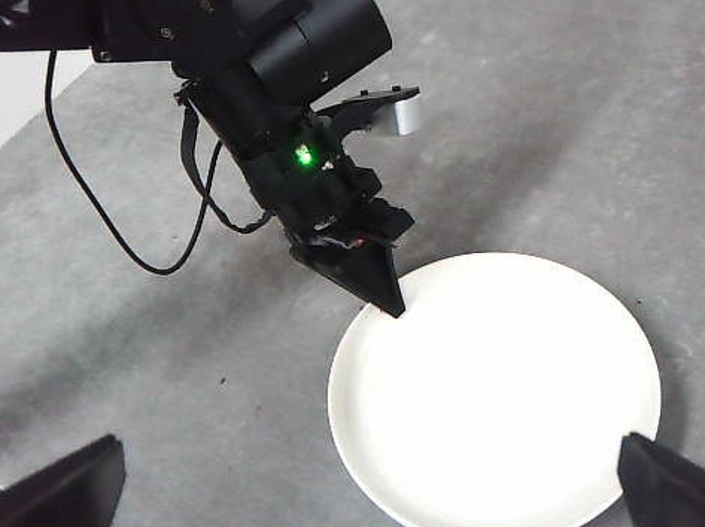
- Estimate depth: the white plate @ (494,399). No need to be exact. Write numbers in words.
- seventeen inches
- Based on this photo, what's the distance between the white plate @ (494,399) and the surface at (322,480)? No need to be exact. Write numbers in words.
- five inches
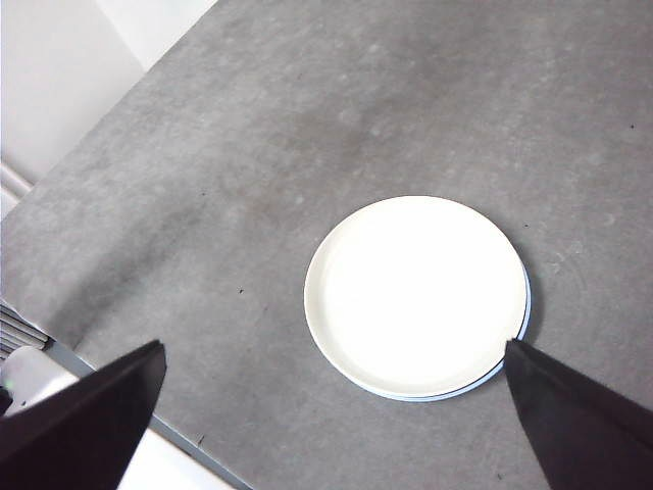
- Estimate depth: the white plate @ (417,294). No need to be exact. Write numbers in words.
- eighteen inches
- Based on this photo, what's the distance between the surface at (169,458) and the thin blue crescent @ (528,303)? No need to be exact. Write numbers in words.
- fourteen inches
